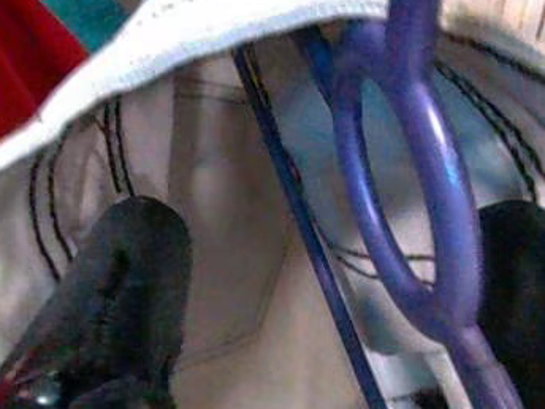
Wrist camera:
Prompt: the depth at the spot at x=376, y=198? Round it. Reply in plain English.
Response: The spot at x=376, y=198 appears at a camera distance of 10 centimetres.

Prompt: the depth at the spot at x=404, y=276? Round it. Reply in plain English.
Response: The spot at x=404, y=276 appears at a camera distance of 9 centimetres.

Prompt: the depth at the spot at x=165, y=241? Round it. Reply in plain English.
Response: The spot at x=165, y=241 appears at a camera distance of 9 centimetres.

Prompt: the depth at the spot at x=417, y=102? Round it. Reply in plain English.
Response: The spot at x=417, y=102 appears at a camera distance of 7 centimetres.

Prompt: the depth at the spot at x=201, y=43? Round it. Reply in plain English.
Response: The spot at x=201, y=43 appears at a camera distance of 8 centimetres.

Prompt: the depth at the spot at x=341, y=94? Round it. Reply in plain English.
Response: The spot at x=341, y=94 appears at a camera distance of 9 centimetres.

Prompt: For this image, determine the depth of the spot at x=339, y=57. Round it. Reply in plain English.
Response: The distance from the camera to the spot at x=339, y=57 is 8 centimetres.

